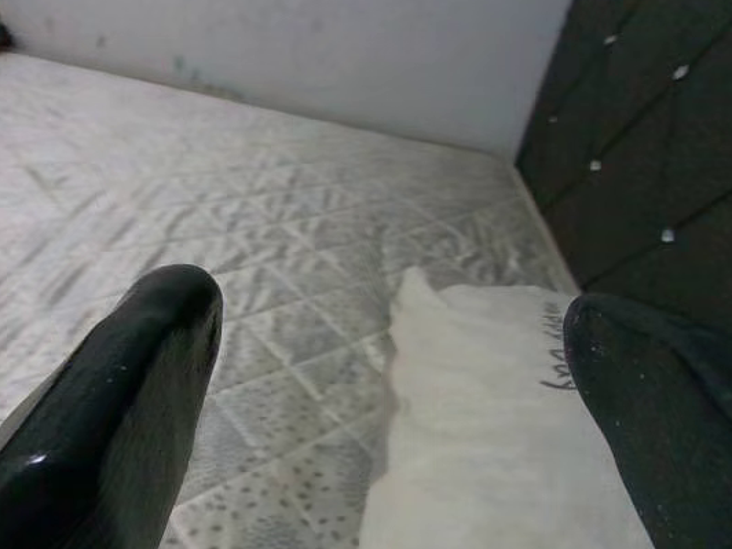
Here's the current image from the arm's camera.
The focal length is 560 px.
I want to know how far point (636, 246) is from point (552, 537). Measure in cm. 55.9cm
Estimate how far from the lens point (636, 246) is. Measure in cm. 78.9cm
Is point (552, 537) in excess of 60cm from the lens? no
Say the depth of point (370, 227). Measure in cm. 96.4cm
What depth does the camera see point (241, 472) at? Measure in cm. 51.8cm
